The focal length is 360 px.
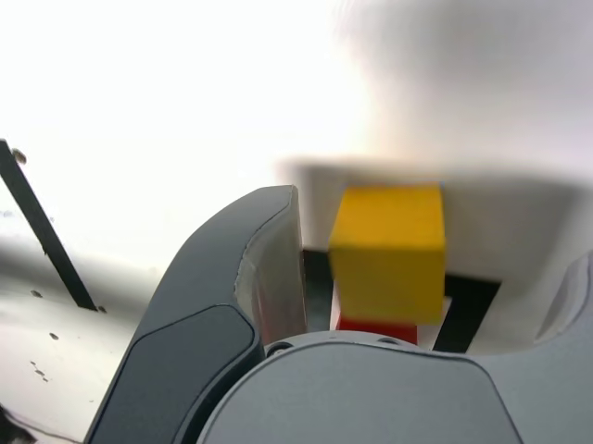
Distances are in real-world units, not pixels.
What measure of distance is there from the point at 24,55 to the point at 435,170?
0.19 metres

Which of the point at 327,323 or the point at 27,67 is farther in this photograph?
the point at 327,323

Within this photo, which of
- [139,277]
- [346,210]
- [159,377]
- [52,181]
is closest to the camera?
[159,377]

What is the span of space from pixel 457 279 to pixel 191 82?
0.499 feet

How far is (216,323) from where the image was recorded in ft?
0.23

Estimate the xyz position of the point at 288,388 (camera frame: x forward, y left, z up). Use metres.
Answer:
(0.056, 0.001, -0.026)

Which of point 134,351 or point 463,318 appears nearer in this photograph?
point 134,351

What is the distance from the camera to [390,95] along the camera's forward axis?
13.3cm

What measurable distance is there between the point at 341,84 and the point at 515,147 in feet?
0.22

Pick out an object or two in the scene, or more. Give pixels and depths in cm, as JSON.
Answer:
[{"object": "yellow cube", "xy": [390, 252], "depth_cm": 12.1}]

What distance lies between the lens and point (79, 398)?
436mm

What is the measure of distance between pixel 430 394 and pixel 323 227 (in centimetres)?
12.8

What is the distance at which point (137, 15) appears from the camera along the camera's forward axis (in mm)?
140

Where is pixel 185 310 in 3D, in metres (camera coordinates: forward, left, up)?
(0.075, 0.022, -0.018)

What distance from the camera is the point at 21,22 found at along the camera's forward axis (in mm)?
155

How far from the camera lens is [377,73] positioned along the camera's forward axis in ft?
0.42

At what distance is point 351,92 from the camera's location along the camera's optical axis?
0.14 metres

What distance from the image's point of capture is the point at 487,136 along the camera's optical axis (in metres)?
0.13
